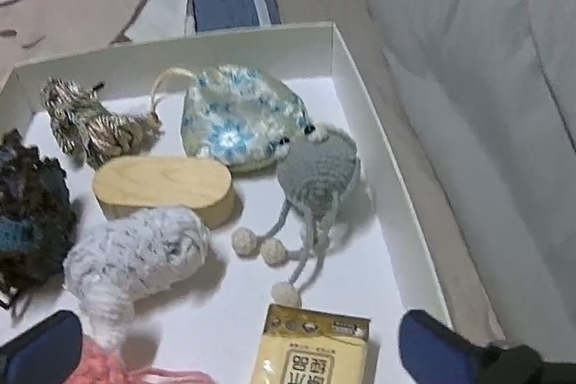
To nest the striped tassel onto the floral pouch, which horizontal direction must the striped tassel move as the camera sees it: right or left?
(A) left
(B) right
(B) right
Placing a thin print of this photo face up on a lightbox and looking down, which side would the striped tassel appear on: left or right?
(A) right
(B) left
(B) left
